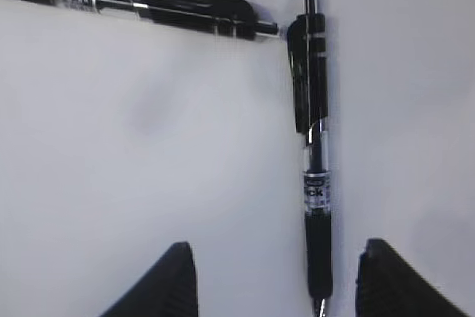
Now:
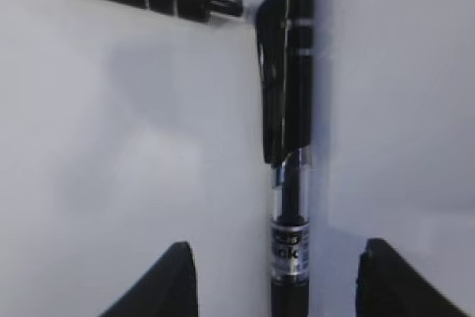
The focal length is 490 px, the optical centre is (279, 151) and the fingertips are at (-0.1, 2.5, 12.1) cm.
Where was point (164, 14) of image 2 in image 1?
[226, 36]
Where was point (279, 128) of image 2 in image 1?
[306, 108]
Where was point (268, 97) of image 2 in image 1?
[297, 87]
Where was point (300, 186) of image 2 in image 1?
[322, 146]
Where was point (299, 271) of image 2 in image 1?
[324, 205]
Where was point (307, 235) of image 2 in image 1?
[329, 180]
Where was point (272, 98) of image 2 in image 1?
[300, 88]
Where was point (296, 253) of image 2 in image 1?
[321, 192]
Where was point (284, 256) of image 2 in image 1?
[313, 194]
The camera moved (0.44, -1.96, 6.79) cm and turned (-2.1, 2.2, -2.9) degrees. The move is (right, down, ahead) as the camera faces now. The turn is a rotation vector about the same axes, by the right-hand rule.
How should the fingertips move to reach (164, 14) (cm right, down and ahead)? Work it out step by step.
Same point in image 1: (226, 36)
Lens distortion: small
Without the rotation = (226, 36) rotated by (2.1, -2.2, 2.9) degrees = (213, 13)
Shift in x = 213 - 164 = 49 px
Pixels from centre = 213 - 279 = -66 px
Depth = (focal length * move right - pixels from centre * move ahead) / shift = (490 * 0.44 - (-66) * 6.79) / 49 = (215.6 - (-448.14)) / 49 = 663.74 / 49 = 13.5 cm
Right of the camera = (x - centre x) * depth / focal length = (164 - 279) * 13.5 / 490 = -3.2 cm
Down from the camera = (y - centre y) * depth / focal length = (14 - 151) * 13.5 / 490 = -3.8 cm
Offset = (right, down, depth) - fingertips = (-3.2, -3.8, 13.5) - (-0.1, 2.5, 12.1) = (-3.1, -6.3, 1.4) cm
Would the fingertips close on that exact spot? no
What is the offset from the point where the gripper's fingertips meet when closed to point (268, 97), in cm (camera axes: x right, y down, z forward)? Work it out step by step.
Same point in image 1: (297, 87)
Lens distortion: small
Without the rotation = (297, 87) rotated by (2.1, -2.2, 2.9) degrees = (282, 69)
Shift in y = 69 - 97 = -28 px
Pixels from centre = 69 - 151 = -82 px
Depth = (focal length * move down - pixels from centre * move ahead) / shift = (490 * (-1.96) - (-82) * 6.79) / (-28) = (-960.4 - (-556.78)) / (-28) = -403.62 / (-28) = 14.4 cm
Right of the camera = (x - centre x) * depth / focal length = (268 - 279) * 14.4 / 490 = -0.3 cm
Down from the camera = (y - centre y) * depth / focal length = (97 - 151) * 14.4 / 490 = -1.6 cm
Offset = (right, down, depth) - fingertips = (-0.3, -1.6, 14.4) - (-0.1, 2.5, 12.1) = (-0.2, -4.1, 2.3) cm
Would the fingertips close on that exact spot? no
